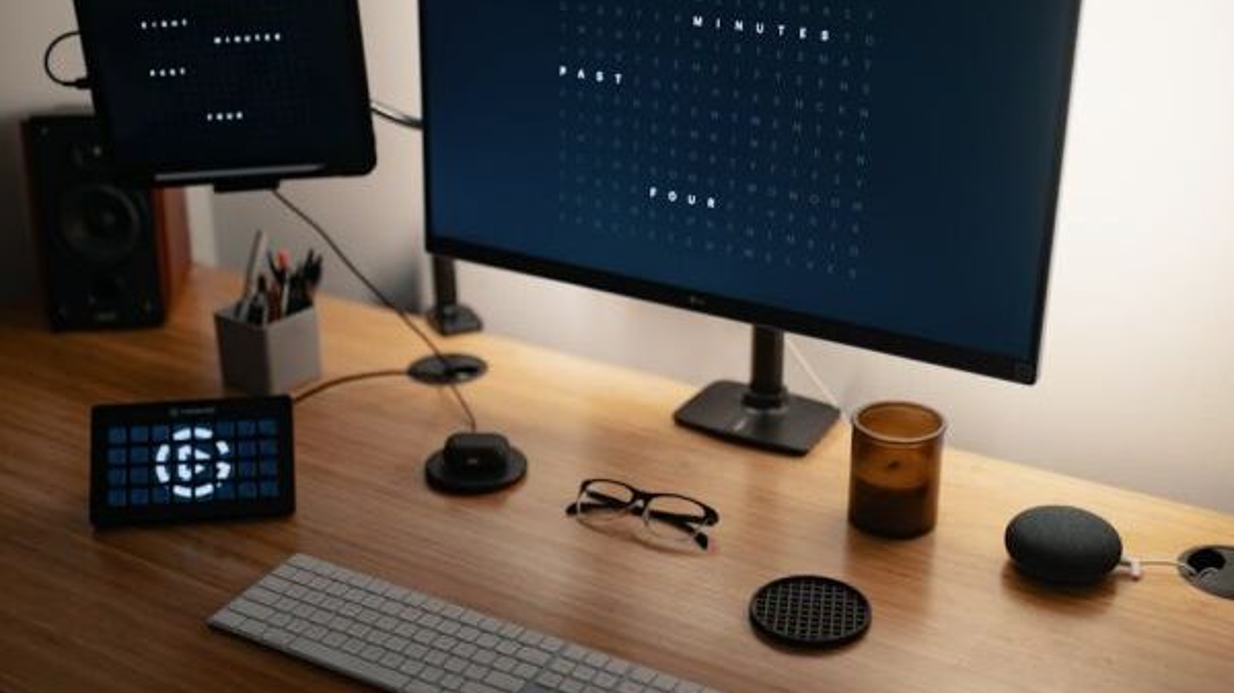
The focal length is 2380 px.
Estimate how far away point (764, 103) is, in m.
1.824
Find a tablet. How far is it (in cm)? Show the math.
Location: (229, 75)
Opposite edges: (85, 56), (369, 93)
Span in the image = sqrt((369 - 85)^2 + (93 - 56)^2) = 286 px
Real span: about 24.0 cm
Distance = focal length * real span / span in the image = 2380 * 24.0 / 286 = 199.7 cm
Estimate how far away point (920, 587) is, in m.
1.755
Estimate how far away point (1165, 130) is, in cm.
185.0
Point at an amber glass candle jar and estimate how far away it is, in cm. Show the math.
Location: (895, 469)
Opposite edges: (889, 535), (901, 404)
Span in the image = sqrt((901 - 889)^2 + (535 - 404)^2) = 132 px
Real span: about 10.0 cm
Distance = focal length * real span / span in the image = 2380 * 10.0 / 132 = 180.3 cm
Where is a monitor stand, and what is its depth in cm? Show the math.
Location: (759, 406)
Opposite edges: (683, 404), (840, 414)
Span in the image = sqrt((840 - 683)^2 + (414 - 404)^2) = 157 px
Real span: about 13.1 cm
Distance = focal length * real span / span in the image = 2380 * 13.1 / 157 = 198.6 cm
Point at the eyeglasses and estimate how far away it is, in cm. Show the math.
Location: (646, 506)
Opposite edges: (576, 496), (714, 523)
Span in the image = sqrt((714 - 576)^2 + (523 - 496)^2) = 141 px
Real span: about 10.9 cm
Distance = focal length * real span / span in the image = 2380 * 10.9 / 141 = 184.0 cm
